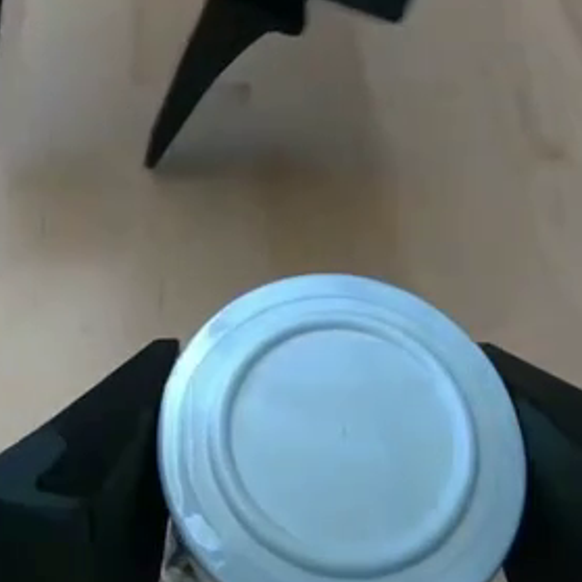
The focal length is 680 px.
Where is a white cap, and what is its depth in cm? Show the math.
Position in the image: (345, 441)
Edges: (161, 450), (522, 450)
Span in the image = 522 − 161 = 361 px
Actual span ≈ 4.2 cm
Depth = focal length × actual span ÷ span in the image = 680 × 4.2 ÷ 361 = 7.9 cm
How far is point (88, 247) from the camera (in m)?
0.229
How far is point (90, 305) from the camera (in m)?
0.218
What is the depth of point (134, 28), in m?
0.287
